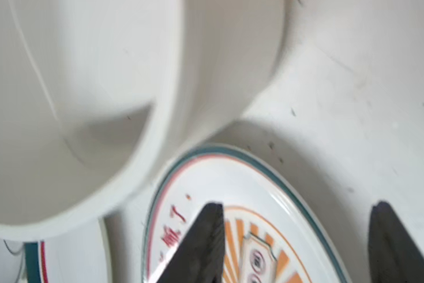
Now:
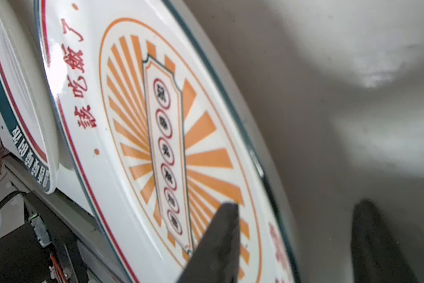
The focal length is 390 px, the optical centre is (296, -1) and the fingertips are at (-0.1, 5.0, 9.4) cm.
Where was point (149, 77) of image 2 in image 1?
[247, 250]
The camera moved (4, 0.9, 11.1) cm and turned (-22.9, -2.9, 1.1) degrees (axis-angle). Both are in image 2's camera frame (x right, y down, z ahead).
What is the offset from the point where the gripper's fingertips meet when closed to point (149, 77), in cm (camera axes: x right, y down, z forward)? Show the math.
Match in image 1: (247, 250)
Lens distortion: small
Corrected for the turn = (247, 250) rotated by (22.9, 2.9, -1.1) degrees = (276, 67)
Parallax in x = 276 - 149 = 127 px
Pixels from centre = 276 - 296 = -20 px
Depth = (focal length * move right - pixels from centre * move ahead) / parallax = (390 * 4 - (-20) * 11.1) / 127 = (1560 - (-222)) / 127 = 1782 / 127 = 14.0 cm
Right of the camera ~ -5.3 cm
Down from the camera ~ 2.6 cm
From the fingertips = (right, down, depth) - fingertips = (-5.3, 2.6, 14.0) - (-0.1, 5.0, 9.4) = (-5.2, -2.4, 4.6) cm
Would closing now pinch that exact spot? no
